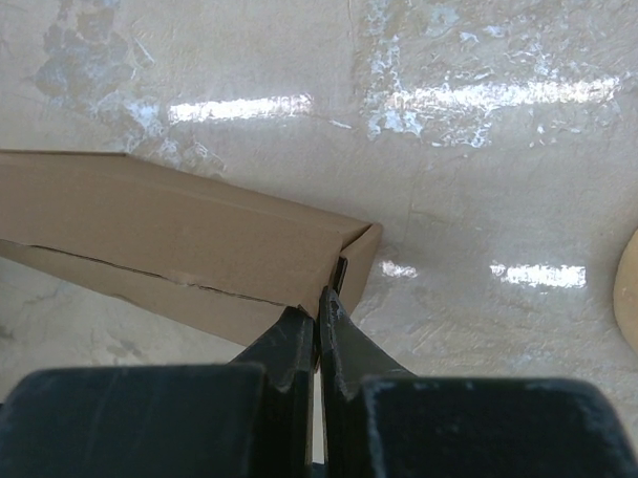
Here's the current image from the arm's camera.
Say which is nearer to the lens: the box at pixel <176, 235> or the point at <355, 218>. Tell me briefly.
That's the box at pixel <176, 235>.

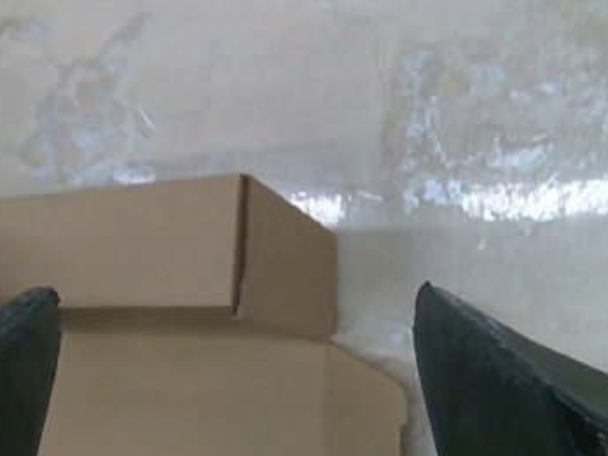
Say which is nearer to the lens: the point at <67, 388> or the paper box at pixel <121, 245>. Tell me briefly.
That's the paper box at pixel <121, 245>.

